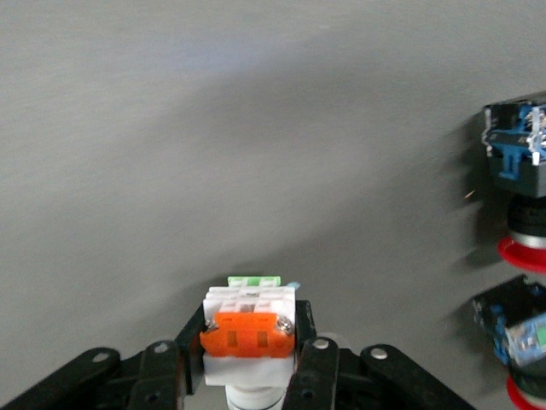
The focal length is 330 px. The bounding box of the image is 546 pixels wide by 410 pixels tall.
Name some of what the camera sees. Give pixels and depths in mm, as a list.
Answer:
- white button (248, 334): 124 mm

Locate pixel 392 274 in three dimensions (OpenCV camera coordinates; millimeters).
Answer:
(62, 35, 177)

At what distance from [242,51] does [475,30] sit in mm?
100

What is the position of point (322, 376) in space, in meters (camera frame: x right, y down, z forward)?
(0.013, 0.047, 0.093)

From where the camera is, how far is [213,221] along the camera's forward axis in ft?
0.520

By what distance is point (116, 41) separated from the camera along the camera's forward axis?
0.130 m

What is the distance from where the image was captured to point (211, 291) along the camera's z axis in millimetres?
141

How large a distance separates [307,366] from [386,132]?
10.6 centimetres

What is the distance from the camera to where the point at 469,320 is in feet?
0.634

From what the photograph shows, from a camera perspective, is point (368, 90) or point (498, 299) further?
point (498, 299)

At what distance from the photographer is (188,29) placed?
5.15 inches

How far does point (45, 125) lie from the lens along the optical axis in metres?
0.138

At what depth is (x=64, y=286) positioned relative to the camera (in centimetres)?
16.4

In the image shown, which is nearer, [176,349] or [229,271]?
[176,349]

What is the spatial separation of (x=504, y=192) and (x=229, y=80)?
0.146m

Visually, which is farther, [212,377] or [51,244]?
[51,244]

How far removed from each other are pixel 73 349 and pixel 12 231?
7.1 cm

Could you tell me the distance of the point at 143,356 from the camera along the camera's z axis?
11.1 centimetres
